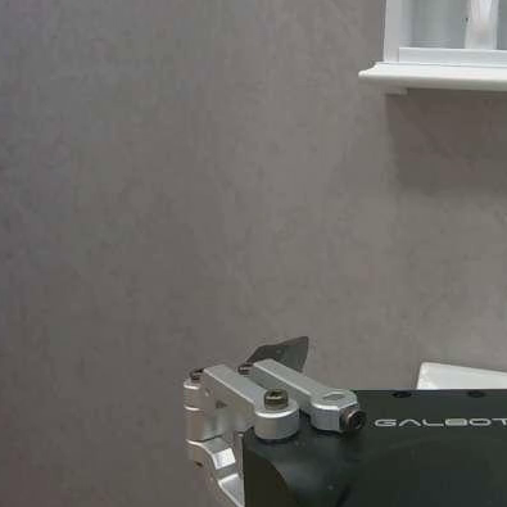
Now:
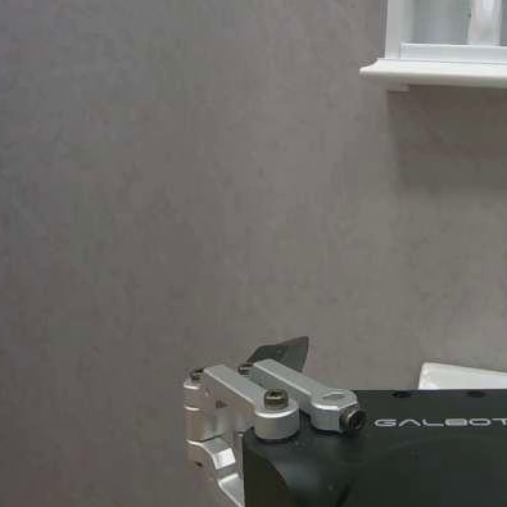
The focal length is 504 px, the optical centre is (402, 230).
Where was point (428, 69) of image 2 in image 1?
[425, 73]
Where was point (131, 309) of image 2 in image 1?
[132, 311]
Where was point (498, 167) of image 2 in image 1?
[495, 169]
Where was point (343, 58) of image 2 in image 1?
[342, 61]
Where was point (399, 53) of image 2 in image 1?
[398, 57]
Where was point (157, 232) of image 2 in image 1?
[157, 234]
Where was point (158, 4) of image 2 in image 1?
[159, 8]
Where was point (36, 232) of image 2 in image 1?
[37, 234]
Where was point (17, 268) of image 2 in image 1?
[18, 270]
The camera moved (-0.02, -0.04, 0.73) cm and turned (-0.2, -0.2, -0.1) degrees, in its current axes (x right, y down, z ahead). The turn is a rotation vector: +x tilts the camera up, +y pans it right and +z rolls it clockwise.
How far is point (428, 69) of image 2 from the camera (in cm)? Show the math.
In image 1: (425, 73)
Lens distortion: small
Without the rotation = (425, 73) rotated by (0.2, 0.2, 0.1) degrees = (427, 71)
Parallax in y = 71 - 69 = 2 px, too small to triangulate
Estimated depth ≈ 52.3 cm
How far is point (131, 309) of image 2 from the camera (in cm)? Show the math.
In image 1: (132, 311)
Lens distortion: small
Without the rotation = (132, 311) rotated by (0.2, 0.2, 0.1) degrees = (134, 309)
Parallax in x = 134 - 131 = 3 px, too small to triangulate
Estimated depth ≈ 76.7 cm
